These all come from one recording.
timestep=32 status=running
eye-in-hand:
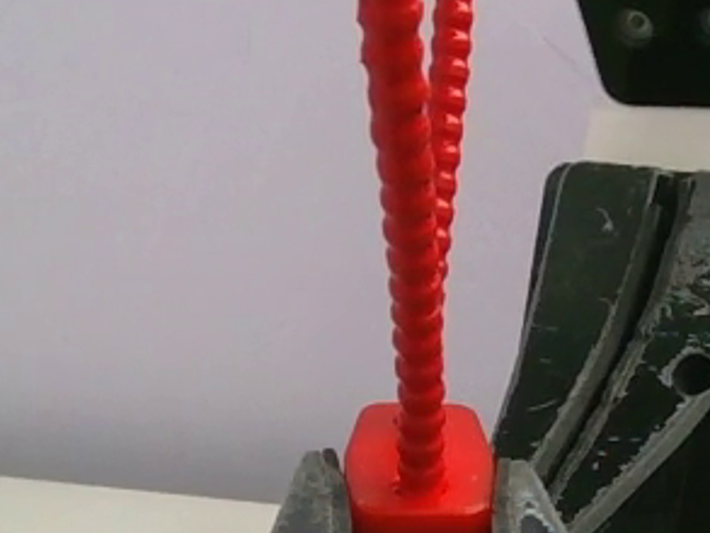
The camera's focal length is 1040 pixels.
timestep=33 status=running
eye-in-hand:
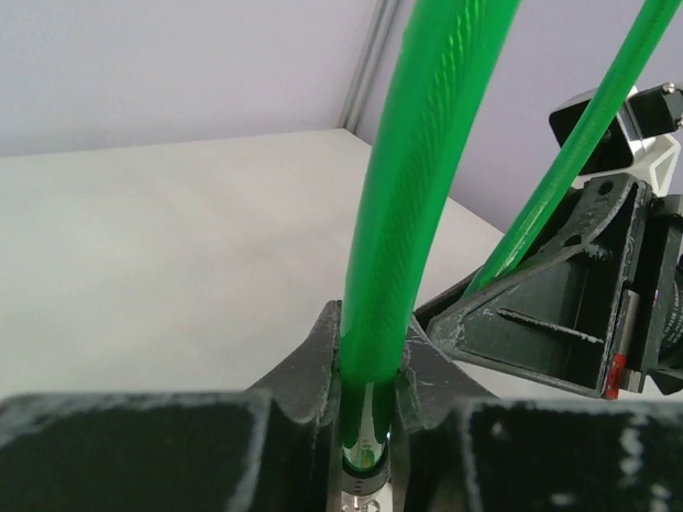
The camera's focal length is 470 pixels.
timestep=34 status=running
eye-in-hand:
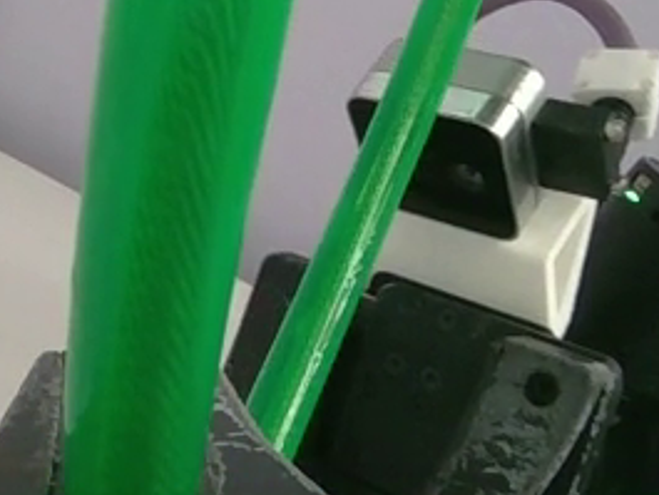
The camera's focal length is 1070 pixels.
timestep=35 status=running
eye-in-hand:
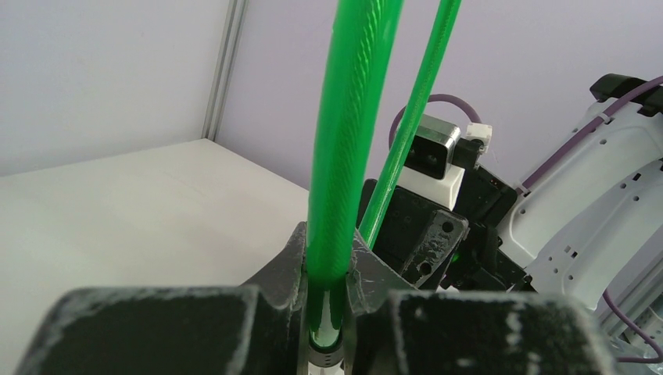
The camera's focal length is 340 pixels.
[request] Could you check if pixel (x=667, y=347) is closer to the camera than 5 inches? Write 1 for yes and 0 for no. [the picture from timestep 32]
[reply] 0
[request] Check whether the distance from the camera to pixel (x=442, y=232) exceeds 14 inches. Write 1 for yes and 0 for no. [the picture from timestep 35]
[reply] 0
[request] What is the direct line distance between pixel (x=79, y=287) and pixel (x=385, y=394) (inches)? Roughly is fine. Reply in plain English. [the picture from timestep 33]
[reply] Approximately 14 inches.
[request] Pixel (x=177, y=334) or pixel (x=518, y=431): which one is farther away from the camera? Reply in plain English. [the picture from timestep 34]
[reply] Pixel (x=518, y=431) is further.
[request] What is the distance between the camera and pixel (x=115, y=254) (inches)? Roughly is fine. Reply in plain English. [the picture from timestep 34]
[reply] Around 3 inches.
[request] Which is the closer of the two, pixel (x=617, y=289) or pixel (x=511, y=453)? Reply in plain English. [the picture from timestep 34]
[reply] Pixel (x=511, y=453) sits closer.
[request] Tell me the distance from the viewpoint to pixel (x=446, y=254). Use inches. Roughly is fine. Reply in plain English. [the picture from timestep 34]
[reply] 11 inches.
